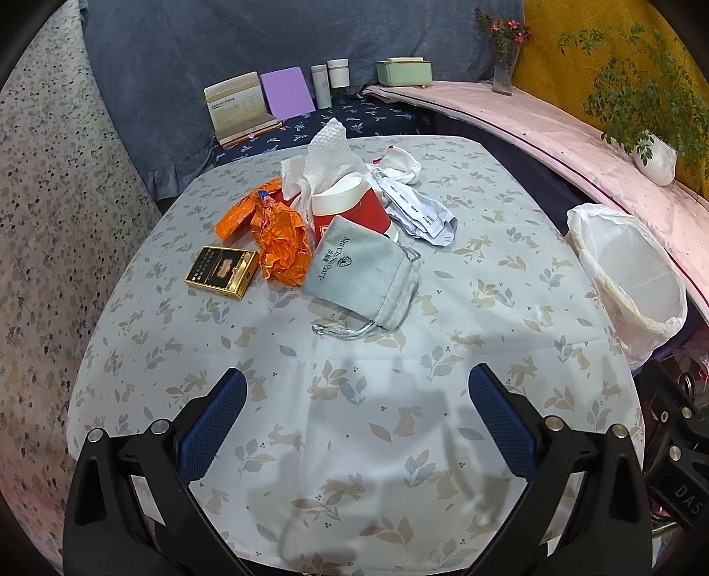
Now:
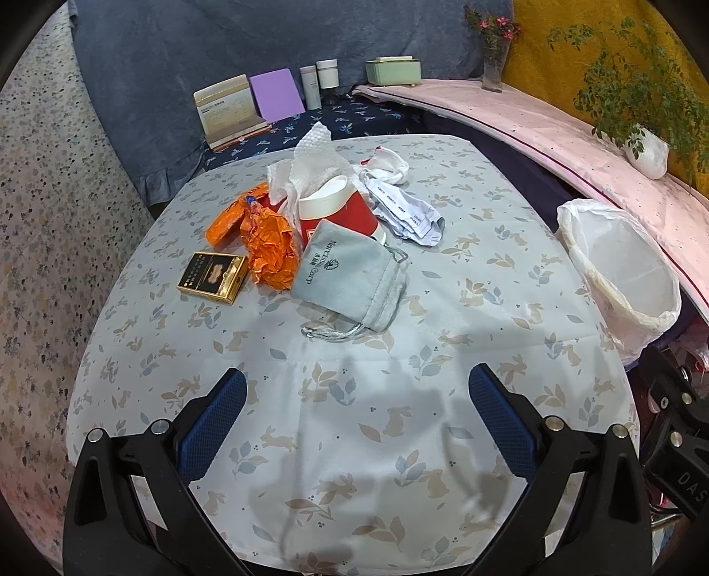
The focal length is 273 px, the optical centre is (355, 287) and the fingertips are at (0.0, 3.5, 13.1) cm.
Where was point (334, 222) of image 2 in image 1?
[348, 219]
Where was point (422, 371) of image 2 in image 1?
[434, 372]
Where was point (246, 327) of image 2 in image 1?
[255, 323]
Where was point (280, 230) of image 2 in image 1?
[293, 225]
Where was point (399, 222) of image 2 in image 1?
[412, 221]
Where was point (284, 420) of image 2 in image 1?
[292, 418]
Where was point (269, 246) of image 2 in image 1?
[282, 241]
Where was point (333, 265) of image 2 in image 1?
[346, 262]
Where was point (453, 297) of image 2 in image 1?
[464, 298]
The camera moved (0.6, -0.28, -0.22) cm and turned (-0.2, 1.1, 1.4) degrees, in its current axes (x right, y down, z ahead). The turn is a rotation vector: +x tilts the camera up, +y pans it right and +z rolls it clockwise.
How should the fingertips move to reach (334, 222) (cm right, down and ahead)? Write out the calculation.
In image 1: (348, 219)
Lens distortion: small
Corrected for the turn = (348, 219) rotated by (0.2, -1.1, -1.4) degrees = (341, 218)
Parallax in x = 341 - 334 = 7 px, too small to triangulate
Estimated depth: about 23.4 cm
Right of the camera = (x - centre x) * depth / focal length = (334 - 355) * 23.4 / 273 = -1.8 cm
Down from the camera = (y - centre y) * depth / focal length = (222 - 287) * 23.4 / 273 = -5.6 cm
Offset = (right, down, depth) - fingertips = (-1.8, -5.6, 23.4) - (0.0, 3.5, 13.1) = (-1.8, -9.1, 10.3) cm
Between the fingers? no
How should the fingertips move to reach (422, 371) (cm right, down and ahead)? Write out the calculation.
In image 1: (434, 372)
Lens distortion: small
Corrected for the turn = (434, 372) rotated by (0.2, -1.1, -1.4) degrees = (430, 369)
Parallax in x = 430 - 422 = 8 px, too small to triangulate
Estimated depth: about 20.3 cm
Right of the camera: about 5.3 cm
Down from the camera: about 6.6 cm
Offset = (right, down, depth) - fingertips = (5.3, 6.6, 20.3) - (0.0, 3.5, 13.1) = (5.3, 3.1, 7.2) cm
Between the fingers? no
